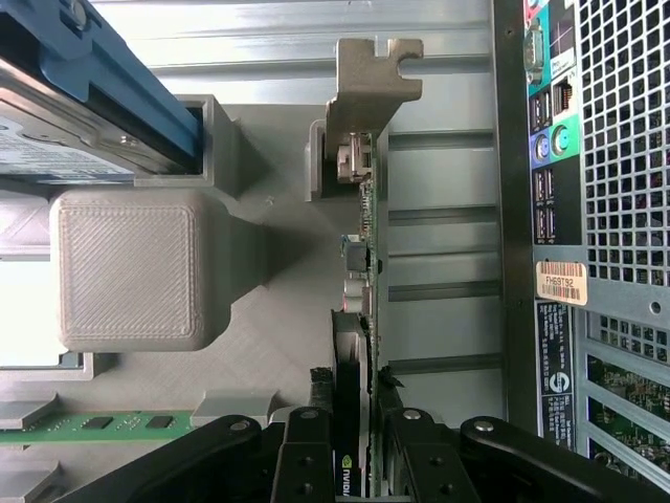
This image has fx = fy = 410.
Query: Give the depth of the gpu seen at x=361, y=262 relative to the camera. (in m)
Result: Roughly 0.140 m from the viewpoint.
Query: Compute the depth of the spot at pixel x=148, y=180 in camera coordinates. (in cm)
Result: Approximately 17.1 cm.
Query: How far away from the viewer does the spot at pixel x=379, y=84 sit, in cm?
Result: About 9.1 cm from the camera.
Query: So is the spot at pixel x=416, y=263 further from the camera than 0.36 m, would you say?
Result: nope
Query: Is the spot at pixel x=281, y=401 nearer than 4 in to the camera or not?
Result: nope
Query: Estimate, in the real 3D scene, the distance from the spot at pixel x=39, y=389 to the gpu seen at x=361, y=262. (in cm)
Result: They're about 18.3 cm apart.
